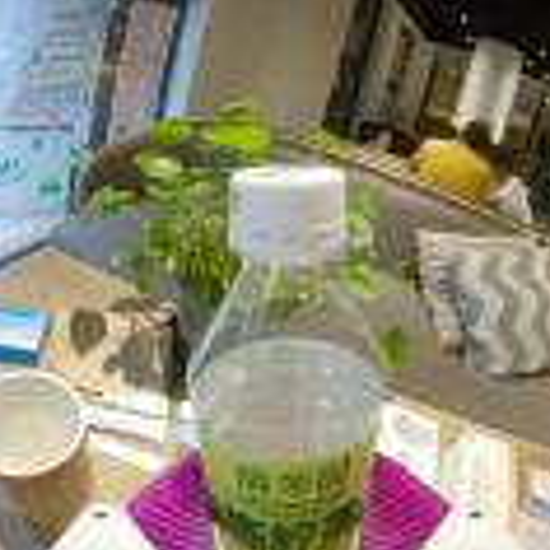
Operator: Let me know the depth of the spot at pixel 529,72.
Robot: Depth: 431.2 centimetres.
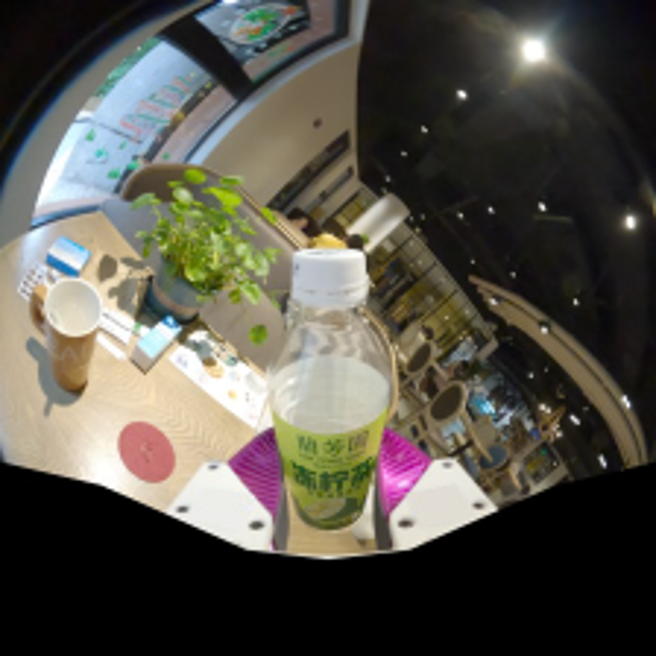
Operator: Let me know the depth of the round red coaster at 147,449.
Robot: Depth: 24.9 centimetres.
